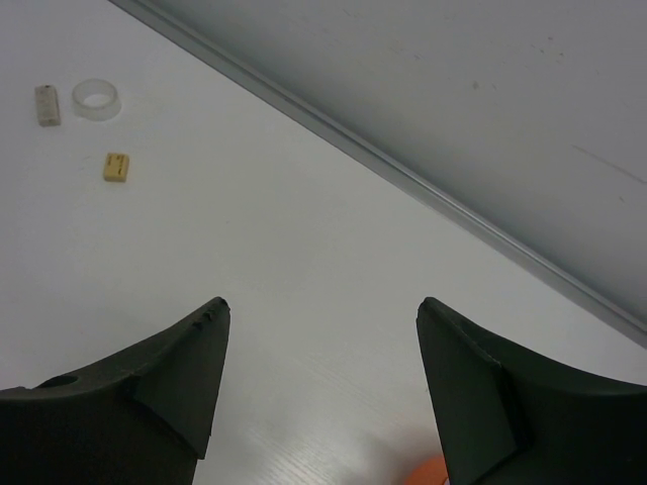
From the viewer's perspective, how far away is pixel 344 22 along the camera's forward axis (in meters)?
0.485

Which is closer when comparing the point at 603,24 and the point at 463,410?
the point at 463,410

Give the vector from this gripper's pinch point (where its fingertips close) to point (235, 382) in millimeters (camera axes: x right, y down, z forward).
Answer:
(-91, 114, 247)

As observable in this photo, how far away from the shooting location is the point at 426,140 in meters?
0.544

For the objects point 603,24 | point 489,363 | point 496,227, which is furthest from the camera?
point 496,227

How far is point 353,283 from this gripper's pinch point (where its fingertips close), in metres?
0.322

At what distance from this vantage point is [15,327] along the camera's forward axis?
373 mm

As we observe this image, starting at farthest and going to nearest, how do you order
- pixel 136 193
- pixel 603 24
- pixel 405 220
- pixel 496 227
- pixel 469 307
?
pixel 496 227 → pixel 405 220 → pixel 469 307 → pixel 136 193 → pixel 603 24

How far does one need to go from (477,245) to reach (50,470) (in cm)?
53.4

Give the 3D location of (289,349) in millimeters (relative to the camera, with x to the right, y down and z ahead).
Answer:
(-41, 110, 421)

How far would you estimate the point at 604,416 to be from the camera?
5.0 cm

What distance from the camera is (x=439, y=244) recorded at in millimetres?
519

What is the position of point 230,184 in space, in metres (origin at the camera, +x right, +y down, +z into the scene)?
(-0.120, -0.075, 0.488)

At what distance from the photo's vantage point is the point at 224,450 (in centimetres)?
36.9

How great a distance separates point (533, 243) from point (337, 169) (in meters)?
0.301

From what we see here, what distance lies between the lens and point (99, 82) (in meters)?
0.489

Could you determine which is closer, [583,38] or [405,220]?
[583,38]

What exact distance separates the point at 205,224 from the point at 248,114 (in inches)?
6.93

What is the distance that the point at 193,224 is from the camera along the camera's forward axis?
456 millimetres

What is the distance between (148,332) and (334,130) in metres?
0.365

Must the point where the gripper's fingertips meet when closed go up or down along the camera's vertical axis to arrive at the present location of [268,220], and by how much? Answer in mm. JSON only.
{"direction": "up", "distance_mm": 53}

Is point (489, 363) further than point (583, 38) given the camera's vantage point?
No

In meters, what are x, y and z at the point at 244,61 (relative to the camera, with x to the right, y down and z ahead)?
(-0.129, -0.282, 0.605)

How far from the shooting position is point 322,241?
0.483 meters

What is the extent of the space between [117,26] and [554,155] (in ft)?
1.982

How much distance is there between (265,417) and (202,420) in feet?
0.981

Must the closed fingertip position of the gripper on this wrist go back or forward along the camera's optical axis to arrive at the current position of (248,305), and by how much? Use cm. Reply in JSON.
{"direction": "forward", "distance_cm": 28.2}
